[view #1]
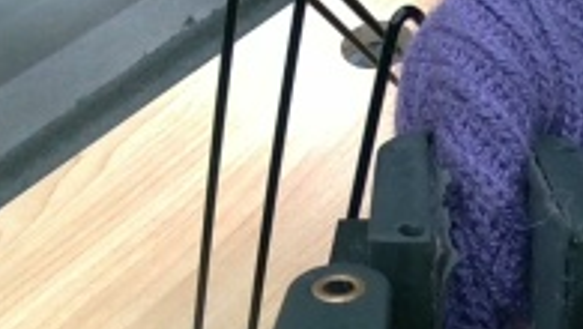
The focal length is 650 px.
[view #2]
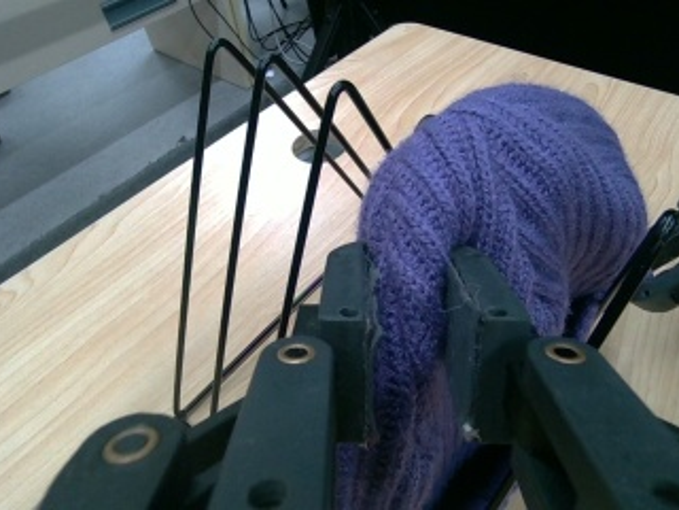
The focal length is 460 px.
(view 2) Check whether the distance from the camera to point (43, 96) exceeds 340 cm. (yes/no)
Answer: No
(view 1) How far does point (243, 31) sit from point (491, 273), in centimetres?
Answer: 138.6
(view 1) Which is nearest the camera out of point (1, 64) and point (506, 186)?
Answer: point (506, 186)
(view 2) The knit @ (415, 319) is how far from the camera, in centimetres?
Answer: 9.2
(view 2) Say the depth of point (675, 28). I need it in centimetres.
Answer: 98.8
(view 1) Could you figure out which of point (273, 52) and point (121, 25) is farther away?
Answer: point (121, 25)
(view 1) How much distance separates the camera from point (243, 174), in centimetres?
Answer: 37.4
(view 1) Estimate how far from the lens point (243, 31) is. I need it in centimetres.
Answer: 143.5
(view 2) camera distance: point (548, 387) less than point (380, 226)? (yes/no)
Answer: Yes
